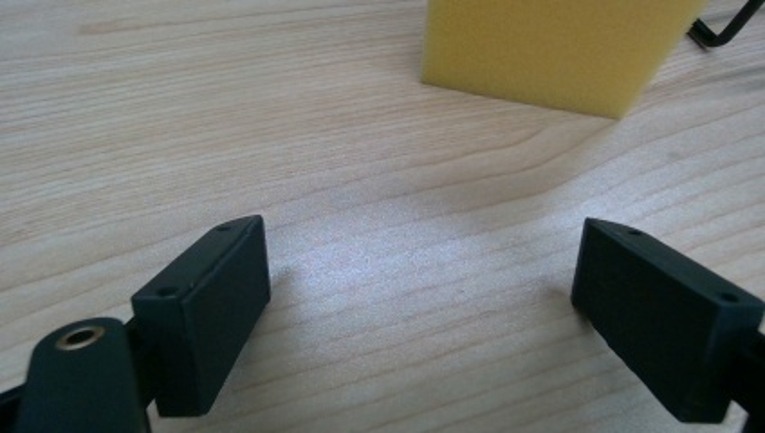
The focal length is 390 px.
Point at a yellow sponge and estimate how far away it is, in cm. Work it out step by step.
Location: (567, 55)
Opposite edges: (424, 58), (663, 58)
Apparent span = 663 − 424 = 239 px
True span ≈ 6.8 cm
Depth = focal length × true span ÷ apparent span = 390 × 6.8 ÷ 239 = 11.1 cm
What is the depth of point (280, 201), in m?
0.117
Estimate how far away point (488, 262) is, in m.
0.108
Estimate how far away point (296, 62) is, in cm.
14.5
